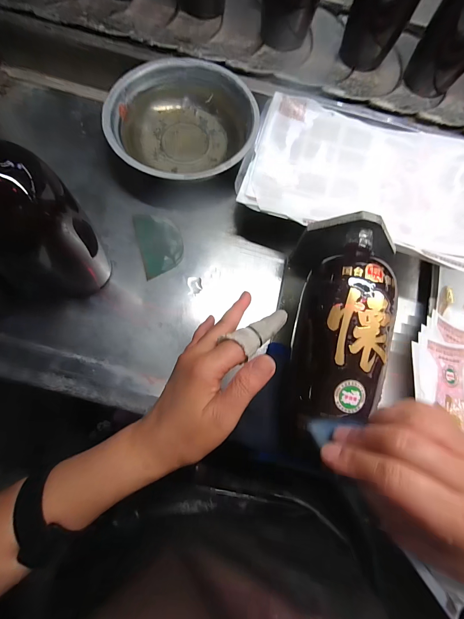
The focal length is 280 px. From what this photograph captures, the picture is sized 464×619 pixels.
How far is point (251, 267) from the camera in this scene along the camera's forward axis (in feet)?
1.29

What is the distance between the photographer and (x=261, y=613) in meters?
0.19

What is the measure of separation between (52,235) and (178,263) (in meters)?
0.15

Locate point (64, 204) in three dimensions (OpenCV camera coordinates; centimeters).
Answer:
(-15.5, -9.7, 26.2)

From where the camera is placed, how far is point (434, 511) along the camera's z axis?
150mm

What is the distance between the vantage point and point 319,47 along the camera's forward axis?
482mm

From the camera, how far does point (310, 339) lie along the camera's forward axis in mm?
262

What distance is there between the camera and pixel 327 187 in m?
0.37

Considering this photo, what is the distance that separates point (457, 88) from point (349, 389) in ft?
1.88

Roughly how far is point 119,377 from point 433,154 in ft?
1.66

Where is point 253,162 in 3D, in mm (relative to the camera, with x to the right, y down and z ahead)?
(28, -191, 370)

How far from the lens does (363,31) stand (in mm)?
432

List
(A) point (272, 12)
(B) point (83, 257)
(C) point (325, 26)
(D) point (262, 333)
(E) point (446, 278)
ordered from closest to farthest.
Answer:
(D) point (262, 333)
(B) point (83, 257)
(E) point (446, 278)
(A) point (272, 12)
(C) point (325, 26)

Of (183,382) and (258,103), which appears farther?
(258,103)

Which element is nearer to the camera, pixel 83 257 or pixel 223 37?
pixel 83 257

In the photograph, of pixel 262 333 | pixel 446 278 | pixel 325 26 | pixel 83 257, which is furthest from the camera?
pixel 325 26

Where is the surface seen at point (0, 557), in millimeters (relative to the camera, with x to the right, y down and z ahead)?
(-170, 183, 209)

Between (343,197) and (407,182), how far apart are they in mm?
92

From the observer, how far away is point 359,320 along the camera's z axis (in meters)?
0.23

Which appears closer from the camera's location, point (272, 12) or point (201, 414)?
point (201, 414)

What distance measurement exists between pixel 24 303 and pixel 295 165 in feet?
1.26

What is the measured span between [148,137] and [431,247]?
16.38 inches

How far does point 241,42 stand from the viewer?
475 millimetres
